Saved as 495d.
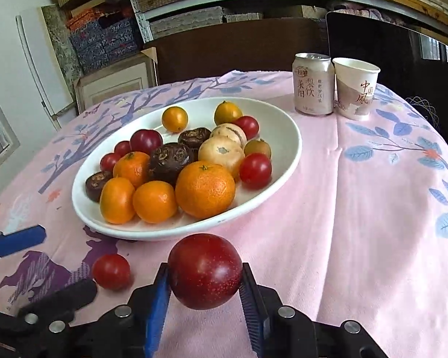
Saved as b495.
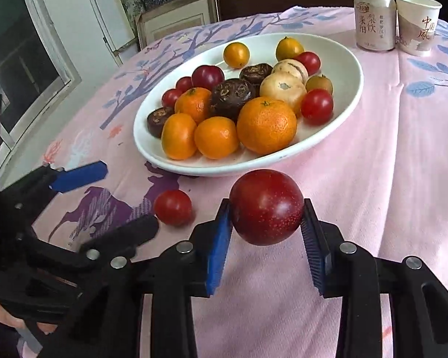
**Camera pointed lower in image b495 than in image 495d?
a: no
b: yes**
b: yes

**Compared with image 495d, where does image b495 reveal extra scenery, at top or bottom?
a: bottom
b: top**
a: bottom

